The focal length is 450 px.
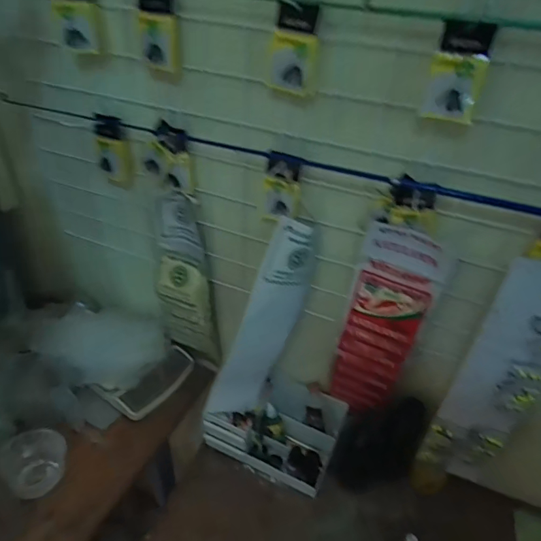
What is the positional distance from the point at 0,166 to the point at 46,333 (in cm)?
31.5

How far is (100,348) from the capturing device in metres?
0.797

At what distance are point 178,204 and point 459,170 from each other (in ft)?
1.336

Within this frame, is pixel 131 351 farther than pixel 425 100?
Yes

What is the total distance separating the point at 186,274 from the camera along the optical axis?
30.07 inches

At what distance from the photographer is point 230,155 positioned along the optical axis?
2.011 ft

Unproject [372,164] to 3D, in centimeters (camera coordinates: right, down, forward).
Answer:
(12.1, -12.6, 53.4)

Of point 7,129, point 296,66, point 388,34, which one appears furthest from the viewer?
point 7,129

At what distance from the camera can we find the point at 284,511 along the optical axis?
0.757 m

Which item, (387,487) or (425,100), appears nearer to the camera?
(425,100)

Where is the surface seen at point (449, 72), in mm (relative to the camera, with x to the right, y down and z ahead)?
(178, -197, 445)

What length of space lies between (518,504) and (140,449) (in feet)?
2.164

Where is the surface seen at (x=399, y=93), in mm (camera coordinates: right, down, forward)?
(136, -187, 473)

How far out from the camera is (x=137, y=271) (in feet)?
2.745

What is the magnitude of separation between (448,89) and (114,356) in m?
0.665

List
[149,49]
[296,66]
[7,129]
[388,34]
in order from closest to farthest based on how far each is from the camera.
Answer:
1. [388,34]
2. [296,66]
3. [149,49]
4. [7,129]

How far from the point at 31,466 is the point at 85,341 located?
0.684 feet

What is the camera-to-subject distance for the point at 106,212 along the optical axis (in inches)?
31.31

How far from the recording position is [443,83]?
1.481 feet

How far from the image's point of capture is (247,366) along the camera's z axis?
768 mm

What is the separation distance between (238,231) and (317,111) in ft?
0.786

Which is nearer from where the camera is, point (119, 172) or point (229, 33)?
point (229, 33)

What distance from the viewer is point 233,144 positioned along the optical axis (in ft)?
2.047
